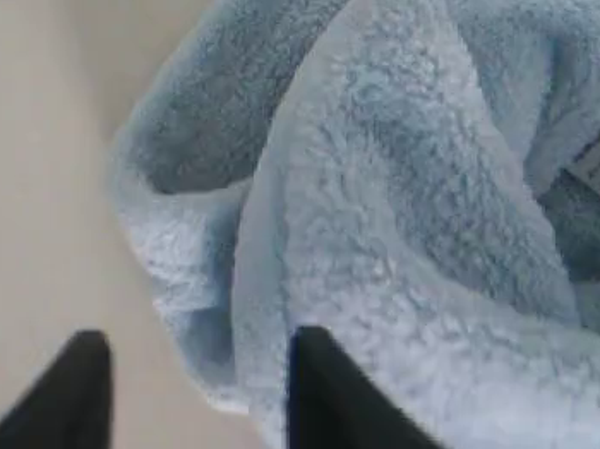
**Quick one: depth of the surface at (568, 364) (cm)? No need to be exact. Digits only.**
17

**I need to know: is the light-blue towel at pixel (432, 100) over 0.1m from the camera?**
yep

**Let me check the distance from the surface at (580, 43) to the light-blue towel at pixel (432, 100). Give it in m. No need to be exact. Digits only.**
0.04

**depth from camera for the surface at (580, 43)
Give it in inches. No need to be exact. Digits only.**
8

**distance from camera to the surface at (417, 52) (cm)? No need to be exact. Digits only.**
17

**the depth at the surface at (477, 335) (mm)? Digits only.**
163

